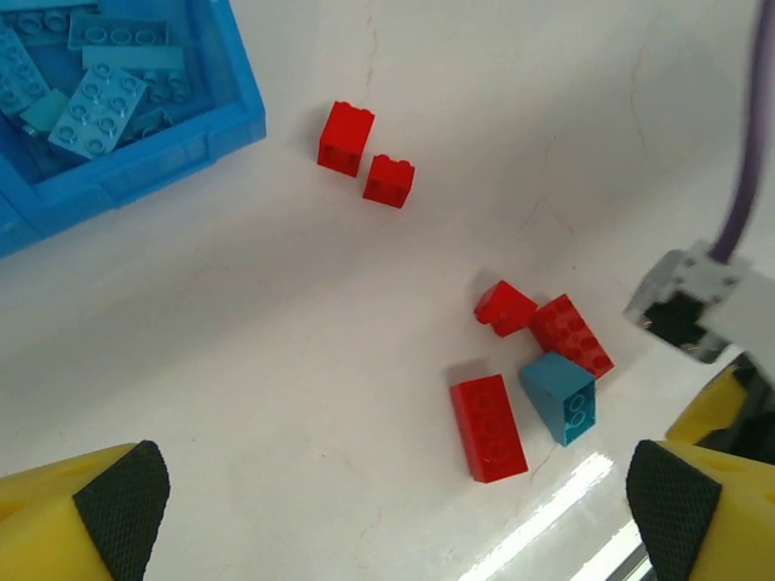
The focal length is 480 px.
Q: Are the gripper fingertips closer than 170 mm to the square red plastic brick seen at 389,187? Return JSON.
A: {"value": false}
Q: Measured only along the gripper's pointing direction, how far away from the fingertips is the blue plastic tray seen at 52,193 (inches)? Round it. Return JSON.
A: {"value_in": 7}
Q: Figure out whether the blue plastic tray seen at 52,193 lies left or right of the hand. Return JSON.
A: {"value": "left"}
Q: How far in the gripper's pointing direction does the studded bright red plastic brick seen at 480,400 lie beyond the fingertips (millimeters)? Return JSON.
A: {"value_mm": 180}
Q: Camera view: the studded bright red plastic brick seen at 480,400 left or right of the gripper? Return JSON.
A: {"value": "right"}
